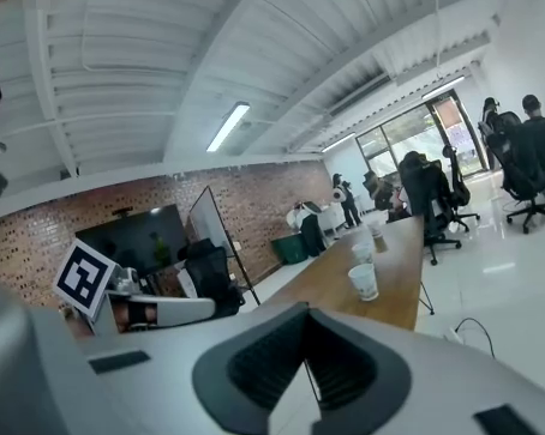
Estimate, in the real 3D scene, the distance from the spot at pixel (331, 163) to the spot at pixel (432, 80).
=> 3.89m
What's the z-distance of the spot at pixel (331, 163) from the camera?
=> 5.63m
Is the spot at pixel (250, 303) nearer the camera than the spot at pixel (202, 163), or is it the reverse?
=> the spot at pixel (250, 303)
